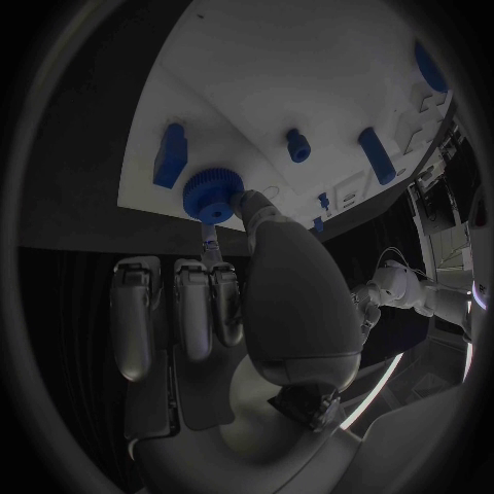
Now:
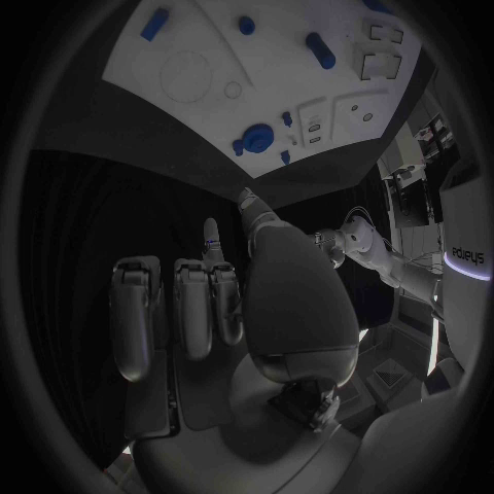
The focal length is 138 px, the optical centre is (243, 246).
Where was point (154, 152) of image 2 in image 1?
[186, 247]
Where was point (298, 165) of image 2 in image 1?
[329, 222]
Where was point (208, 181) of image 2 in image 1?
[240, 253]
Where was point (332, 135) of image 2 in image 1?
[365, 194]
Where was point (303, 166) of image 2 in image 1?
[333, 221]
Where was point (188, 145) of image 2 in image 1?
[221, 238]
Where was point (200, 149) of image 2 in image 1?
[233, 238]
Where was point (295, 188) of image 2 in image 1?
[325, 234]
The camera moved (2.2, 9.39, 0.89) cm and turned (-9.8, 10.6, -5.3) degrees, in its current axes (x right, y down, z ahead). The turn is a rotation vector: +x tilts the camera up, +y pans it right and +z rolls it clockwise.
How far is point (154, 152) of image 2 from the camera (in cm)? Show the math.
In image 1: (186, 247)
Lens distortion: too large to triangulate
Depth ≈ 21.0 cm
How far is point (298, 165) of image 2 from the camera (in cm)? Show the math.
In image 1: (329, 222)
Lens distortion: too large to triangulate
Depth ≈ 36.6 cm
